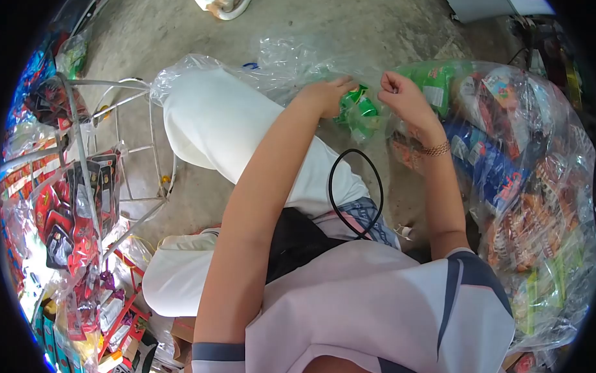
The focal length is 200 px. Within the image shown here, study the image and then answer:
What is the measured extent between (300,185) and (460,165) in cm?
36.7

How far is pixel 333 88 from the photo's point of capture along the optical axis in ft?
1.11

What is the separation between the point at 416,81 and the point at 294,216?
0.50 m

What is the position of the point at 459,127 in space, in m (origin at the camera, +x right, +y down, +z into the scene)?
(0.367, -0.139, 0.328)

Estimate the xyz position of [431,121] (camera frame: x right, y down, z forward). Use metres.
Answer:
(0.206, -0.104, 0.248)

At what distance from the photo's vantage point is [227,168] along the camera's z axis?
0.32 metres

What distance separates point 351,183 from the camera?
362 millimetres

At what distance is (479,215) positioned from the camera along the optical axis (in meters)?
0.30

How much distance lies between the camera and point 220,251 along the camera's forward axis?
0.635ft

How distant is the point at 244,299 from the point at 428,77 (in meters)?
0.61

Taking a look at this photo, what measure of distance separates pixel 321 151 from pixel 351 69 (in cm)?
20.3

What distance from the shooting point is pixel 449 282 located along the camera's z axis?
0.12 meters

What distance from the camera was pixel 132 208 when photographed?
786 mm

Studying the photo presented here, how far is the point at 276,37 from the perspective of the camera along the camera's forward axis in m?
0.58

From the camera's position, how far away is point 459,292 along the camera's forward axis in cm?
10.7

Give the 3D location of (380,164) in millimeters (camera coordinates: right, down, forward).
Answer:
(335, -89, 758)
